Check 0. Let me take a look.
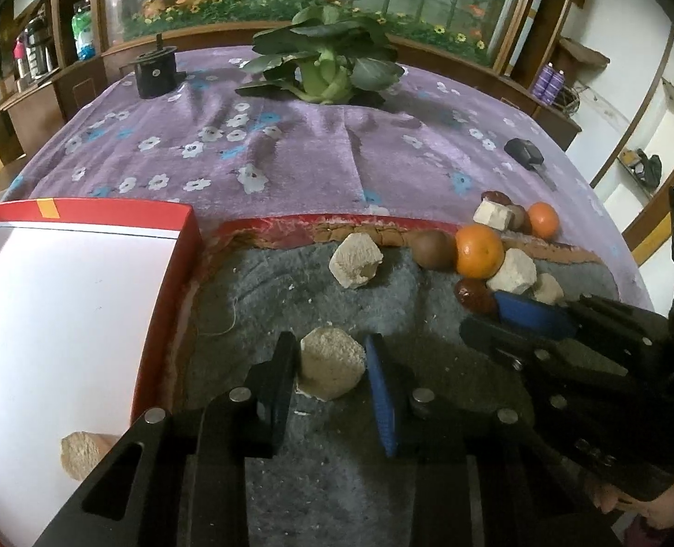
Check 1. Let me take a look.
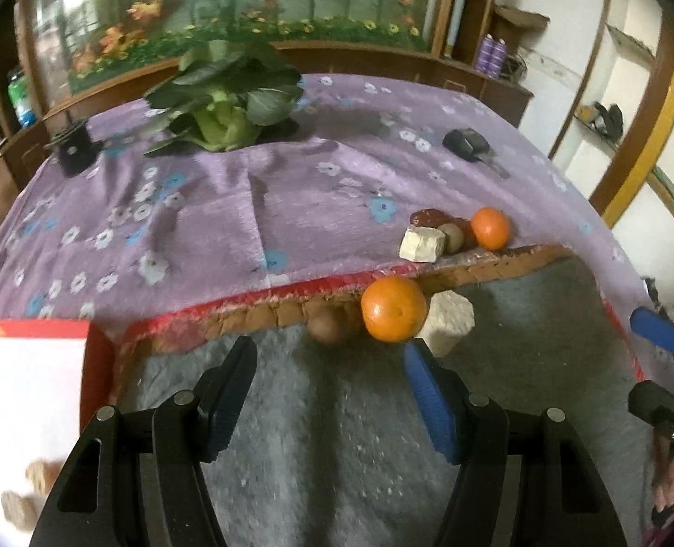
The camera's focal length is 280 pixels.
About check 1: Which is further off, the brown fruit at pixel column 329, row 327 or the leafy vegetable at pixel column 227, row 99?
The leafy vegetable.
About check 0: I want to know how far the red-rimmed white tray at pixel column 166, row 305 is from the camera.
About 0.110 metres.
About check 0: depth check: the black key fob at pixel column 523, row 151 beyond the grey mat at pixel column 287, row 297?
Yep.
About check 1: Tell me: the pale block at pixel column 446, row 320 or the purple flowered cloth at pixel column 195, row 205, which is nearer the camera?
The pale block.
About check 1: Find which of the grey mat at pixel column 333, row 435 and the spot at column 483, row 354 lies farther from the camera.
The spot at column 483, row 354.
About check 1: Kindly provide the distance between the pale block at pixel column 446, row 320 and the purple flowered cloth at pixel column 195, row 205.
About 0.203 metres.
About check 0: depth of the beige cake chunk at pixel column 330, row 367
About 0.108 metres.
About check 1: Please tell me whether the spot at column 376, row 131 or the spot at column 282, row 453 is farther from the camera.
The spot at column 376, row 131.
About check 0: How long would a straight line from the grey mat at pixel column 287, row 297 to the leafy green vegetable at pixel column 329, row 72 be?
About 0.240 metres.
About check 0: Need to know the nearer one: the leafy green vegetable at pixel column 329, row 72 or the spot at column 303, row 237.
The spot at column 303, row 237.
